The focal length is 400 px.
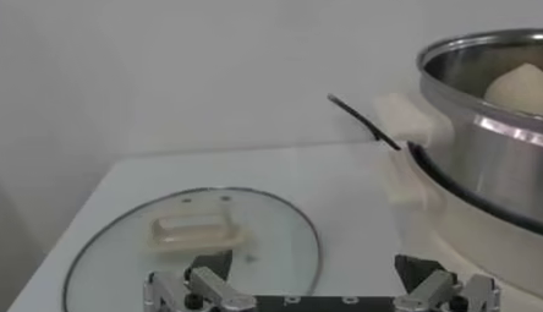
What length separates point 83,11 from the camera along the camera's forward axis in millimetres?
578

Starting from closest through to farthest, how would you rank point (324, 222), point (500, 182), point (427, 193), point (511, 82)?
point (500, 182)
point (427, 193)
point (511, 82)
point (324, 222)

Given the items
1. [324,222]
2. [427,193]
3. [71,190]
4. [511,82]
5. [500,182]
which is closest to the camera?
[500,182]

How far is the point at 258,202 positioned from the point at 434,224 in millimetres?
256

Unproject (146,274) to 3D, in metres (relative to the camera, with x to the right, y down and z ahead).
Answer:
(-0.131, 0.124, 0.427)

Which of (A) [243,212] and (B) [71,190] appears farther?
(B) [71,190]

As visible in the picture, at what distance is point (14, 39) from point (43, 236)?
356 mm

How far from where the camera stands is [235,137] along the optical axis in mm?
664

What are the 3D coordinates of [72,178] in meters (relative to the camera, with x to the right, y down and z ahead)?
(-0.337, 0.038, 0.701)

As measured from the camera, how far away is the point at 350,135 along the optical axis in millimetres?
657

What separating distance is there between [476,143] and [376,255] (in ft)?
0.680

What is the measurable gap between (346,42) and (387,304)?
49.3cm

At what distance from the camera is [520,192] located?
0.238m

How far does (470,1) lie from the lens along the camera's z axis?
557 mm

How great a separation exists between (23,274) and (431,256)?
0.787 metres

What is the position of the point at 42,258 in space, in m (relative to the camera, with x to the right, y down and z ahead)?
(-0.433, 0.194, 0.778)

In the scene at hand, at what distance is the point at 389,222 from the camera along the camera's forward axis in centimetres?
47.2

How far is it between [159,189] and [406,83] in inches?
15.89

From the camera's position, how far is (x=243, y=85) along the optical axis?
623 millimetres

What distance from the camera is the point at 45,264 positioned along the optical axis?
0.465m

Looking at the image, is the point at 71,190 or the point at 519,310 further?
the point at 71,190

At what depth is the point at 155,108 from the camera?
64.3 cm

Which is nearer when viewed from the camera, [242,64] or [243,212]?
[243,212]
